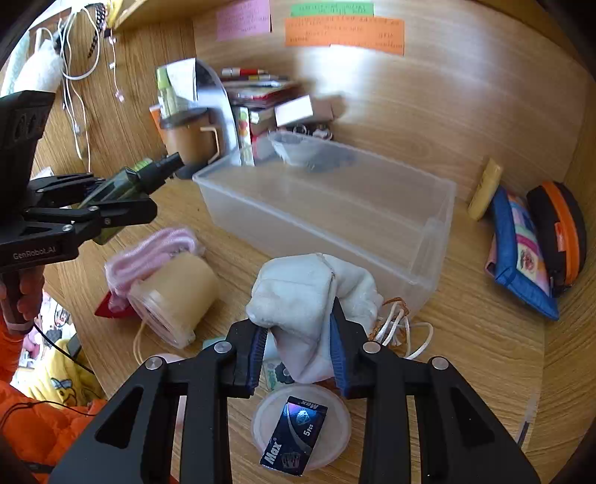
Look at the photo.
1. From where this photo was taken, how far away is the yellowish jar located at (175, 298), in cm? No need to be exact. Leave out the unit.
15
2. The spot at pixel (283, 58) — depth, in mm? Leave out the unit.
318
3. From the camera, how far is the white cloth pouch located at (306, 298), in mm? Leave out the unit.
104
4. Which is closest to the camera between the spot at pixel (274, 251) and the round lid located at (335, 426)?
round lid located at (335, 426)
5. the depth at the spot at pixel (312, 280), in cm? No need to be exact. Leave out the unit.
11
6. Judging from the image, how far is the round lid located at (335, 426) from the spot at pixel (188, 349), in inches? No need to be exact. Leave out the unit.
5
